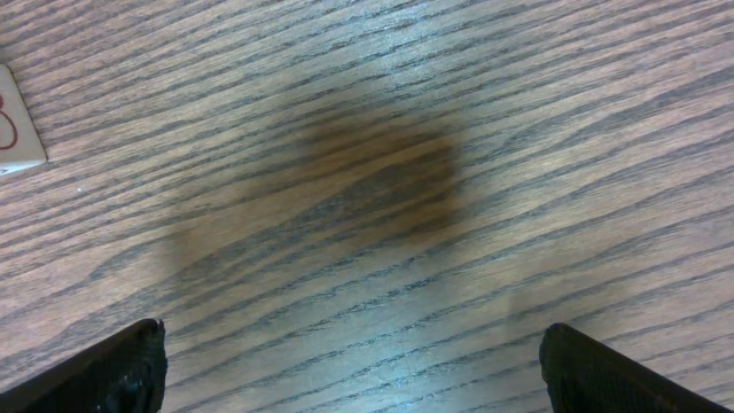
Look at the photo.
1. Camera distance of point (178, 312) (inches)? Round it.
5 inches.
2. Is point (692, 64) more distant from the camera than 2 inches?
Yes.
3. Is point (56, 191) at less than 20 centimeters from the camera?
Yes.
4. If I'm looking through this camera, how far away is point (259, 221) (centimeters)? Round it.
11 centimeters.
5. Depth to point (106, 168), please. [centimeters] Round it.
11 centimeters.
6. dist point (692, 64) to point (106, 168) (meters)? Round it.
0.17 meters.
